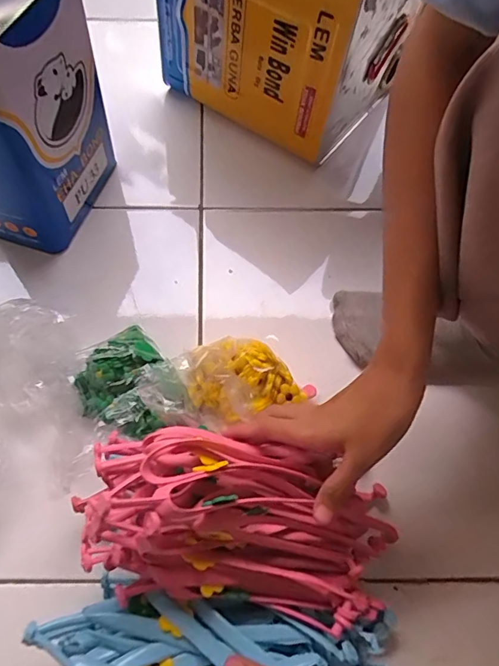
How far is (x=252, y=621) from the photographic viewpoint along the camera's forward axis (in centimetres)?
34.2

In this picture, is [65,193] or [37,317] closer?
[37,317]

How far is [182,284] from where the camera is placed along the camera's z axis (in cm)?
81.4

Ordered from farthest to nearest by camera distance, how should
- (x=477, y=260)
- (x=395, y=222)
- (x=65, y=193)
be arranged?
(x=65, y=193) → (x=395, y=222) → (x=477, y=260)

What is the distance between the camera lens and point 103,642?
0.315 m

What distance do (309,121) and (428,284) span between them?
30.3 centimetres

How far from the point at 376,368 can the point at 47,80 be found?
0.357 metres

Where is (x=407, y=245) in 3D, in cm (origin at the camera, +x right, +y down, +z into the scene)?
(10.5, -6.1, 31.7)

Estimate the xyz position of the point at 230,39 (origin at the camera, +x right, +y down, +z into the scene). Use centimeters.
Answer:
(-2.3, -33.6, 50.4)

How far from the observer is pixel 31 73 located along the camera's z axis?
34.4 cm

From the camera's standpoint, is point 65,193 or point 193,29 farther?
point 193,29

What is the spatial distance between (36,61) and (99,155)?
0.161 m

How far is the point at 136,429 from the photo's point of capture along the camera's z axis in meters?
0.385

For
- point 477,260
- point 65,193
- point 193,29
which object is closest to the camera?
point 477,260

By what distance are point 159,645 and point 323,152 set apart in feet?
1.779

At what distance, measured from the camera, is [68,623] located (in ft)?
1.002

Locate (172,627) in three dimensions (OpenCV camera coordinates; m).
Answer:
(-0.053, 0.198, 0.319)

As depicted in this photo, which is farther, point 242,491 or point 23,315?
point 23,315

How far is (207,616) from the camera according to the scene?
333 millimetres

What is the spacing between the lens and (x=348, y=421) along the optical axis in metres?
0.319

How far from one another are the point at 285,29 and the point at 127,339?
1.161 feet

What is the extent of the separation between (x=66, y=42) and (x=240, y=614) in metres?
0.486

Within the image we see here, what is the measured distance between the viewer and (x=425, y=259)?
0.315 meters
